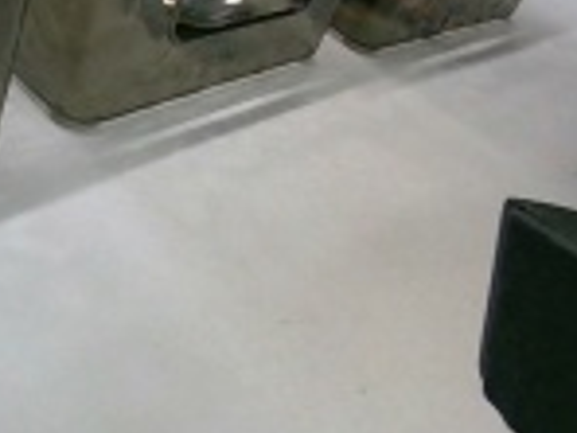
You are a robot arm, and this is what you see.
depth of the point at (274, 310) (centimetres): 26.4
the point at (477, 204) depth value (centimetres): 35.6
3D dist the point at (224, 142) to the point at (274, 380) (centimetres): 10.9
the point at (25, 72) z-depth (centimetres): 29.3
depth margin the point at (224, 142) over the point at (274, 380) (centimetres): 7.8
